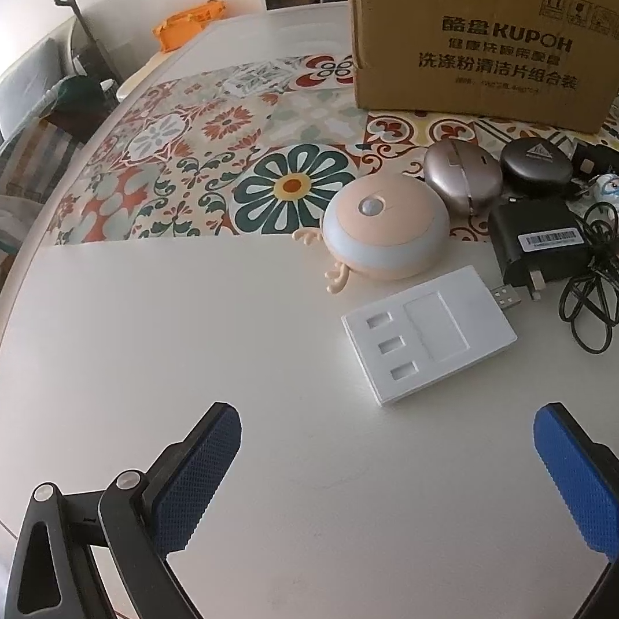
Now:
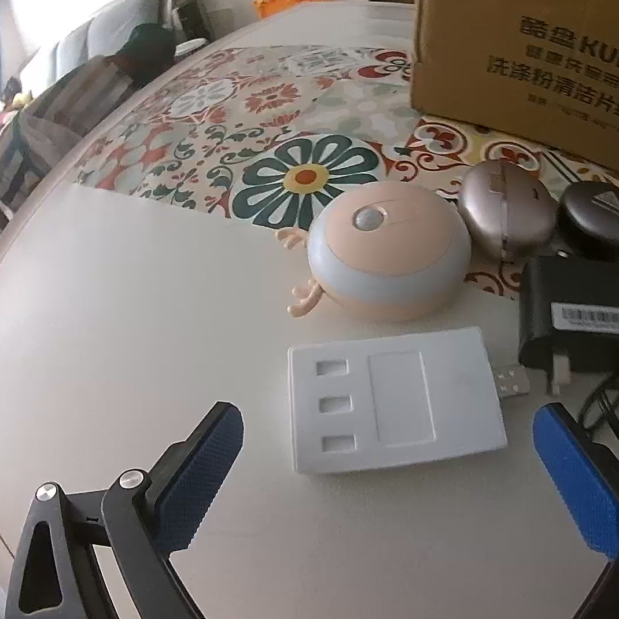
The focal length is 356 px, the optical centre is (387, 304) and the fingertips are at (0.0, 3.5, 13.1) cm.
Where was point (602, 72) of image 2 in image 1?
[514, 48]
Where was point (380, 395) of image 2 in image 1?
[421, 328]
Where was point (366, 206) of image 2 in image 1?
[366, 198]
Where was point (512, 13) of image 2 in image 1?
[435, 15]
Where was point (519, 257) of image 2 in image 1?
[482, 209]
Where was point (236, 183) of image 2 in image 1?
[230, 204]
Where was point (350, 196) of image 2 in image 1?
[346, 192]
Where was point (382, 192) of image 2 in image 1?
[370, 184]
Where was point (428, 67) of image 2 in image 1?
[368, 71]
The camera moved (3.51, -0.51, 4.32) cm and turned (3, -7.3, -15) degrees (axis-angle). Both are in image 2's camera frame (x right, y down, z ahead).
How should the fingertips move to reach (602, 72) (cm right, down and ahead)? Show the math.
Same point in image 1: (514, 48)
Lens distortion: too large to triangulate
Depth ≈ 15.5 cm
Right of the camera ≈ 13.4 cm
Down from the camera ≈ -14.5 cm
Offset = (right, down, depth) − fingertips = (13.4, -14.5, 15.5) − (0.0, 3.5, 13.1) = (13.4, -18.0, 2.4) cm
Is that point where the fingertips would close? no
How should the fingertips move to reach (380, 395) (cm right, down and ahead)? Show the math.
Same point in image 1: (421, 328)
Lens distortion: small
Corrected for the turn = (421, 328) rotated by (-3, 7.3, 15) degrees = (457, 361)
Shift in x = 457 − 380 = 77 px
Pixels from centre = 457 − 387 = 70 px
Depth = (focal length × move right − pixels from centre × move ahead) ÷ shift = (356 × 3.51 − 70 × 4.32) ÷ 77 = (1249.56 − 302.4) ÷ 77 = 947.16 ÷ 77 = 12.3 cm
Right of the camera = (x − centre x) × depth ÷ focal length = (380 − 387) × 12.3 ÷ 356 = -0.2 cm
Down from the camera = (y − centre y) × depth ÷ focal length = (395 − 304) × 12.3 ÷ 356 = 3.1 cm
Offset = (right, down, depth) − fingertips = (-0.2, 3.1, 12.3) − (0.0, 3.5, 13.1) = (-0.2, -0.4, -0.8) cm
Is that point where the fingertips would close? yes
